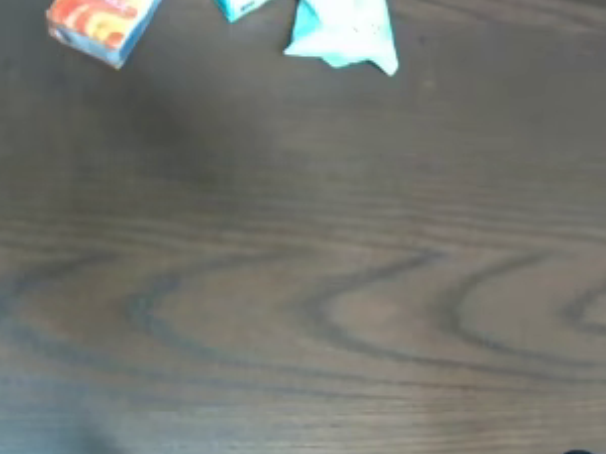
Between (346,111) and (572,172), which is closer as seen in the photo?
(346,111)

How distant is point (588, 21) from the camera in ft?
1.840

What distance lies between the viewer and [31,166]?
39.8 cm

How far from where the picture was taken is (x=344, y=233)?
17.73 inches

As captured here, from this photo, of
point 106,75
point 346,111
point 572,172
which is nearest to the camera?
point 106,75

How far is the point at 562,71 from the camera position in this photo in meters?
0.540

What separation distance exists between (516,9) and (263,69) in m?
0.216

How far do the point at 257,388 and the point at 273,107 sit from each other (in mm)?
191

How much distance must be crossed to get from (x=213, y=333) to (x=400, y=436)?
139 millimetres

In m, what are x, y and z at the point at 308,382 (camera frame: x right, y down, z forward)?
(0.002, 0.099, 0.417)

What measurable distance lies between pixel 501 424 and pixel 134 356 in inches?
9.77

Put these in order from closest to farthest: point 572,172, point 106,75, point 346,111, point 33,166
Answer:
point 33,166, point 106,75, point 346,111, point 572,172

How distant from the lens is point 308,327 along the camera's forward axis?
426 millimetres

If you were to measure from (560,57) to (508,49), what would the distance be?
4.5cm

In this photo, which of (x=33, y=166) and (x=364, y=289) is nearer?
(x=33, y=166)

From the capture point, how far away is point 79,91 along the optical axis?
0.420 meters

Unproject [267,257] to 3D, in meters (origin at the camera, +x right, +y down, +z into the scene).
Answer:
(-0.024, 0.020, 0.430)

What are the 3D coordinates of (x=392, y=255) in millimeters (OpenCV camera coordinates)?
(59, 20, 457)

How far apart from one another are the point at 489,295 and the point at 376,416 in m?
0.119

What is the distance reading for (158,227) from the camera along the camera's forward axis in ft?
1.356

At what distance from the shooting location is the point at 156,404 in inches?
15.16

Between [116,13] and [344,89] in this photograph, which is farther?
[344,89]

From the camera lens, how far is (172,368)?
1.290 feet
